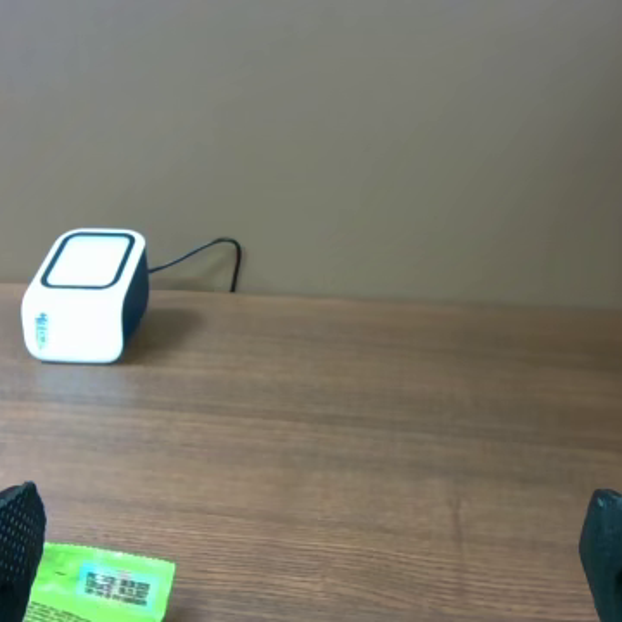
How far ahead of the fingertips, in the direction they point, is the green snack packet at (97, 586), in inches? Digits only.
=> 4.5
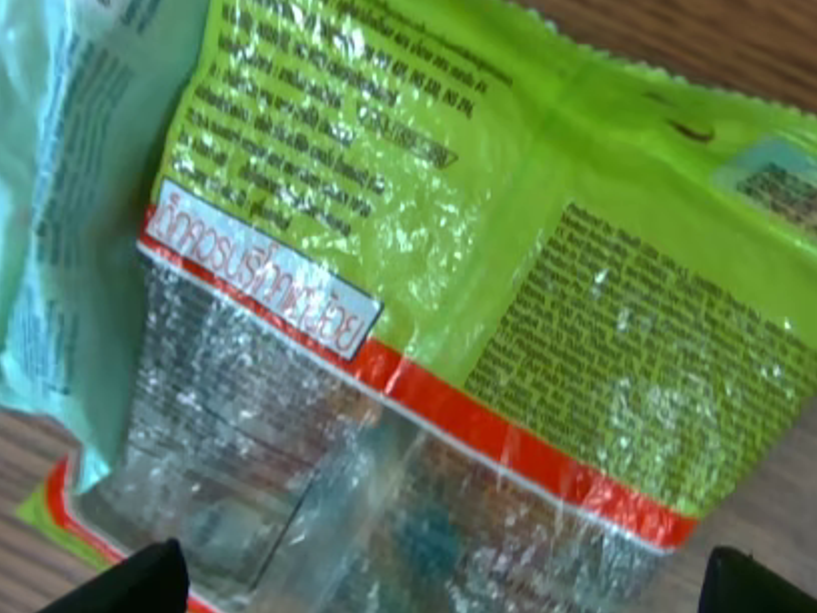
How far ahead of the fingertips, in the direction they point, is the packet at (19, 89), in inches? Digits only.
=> 1.9
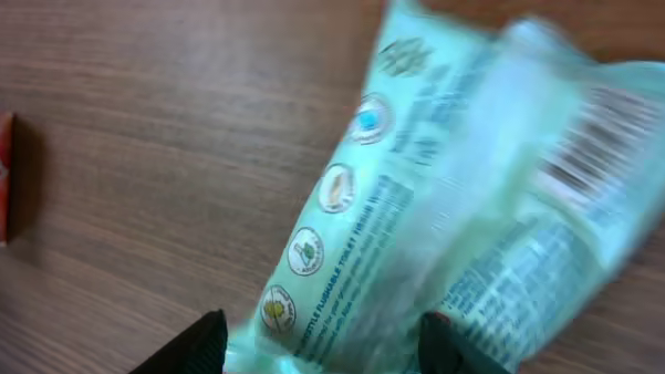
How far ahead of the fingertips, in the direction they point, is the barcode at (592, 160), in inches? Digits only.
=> 0.3
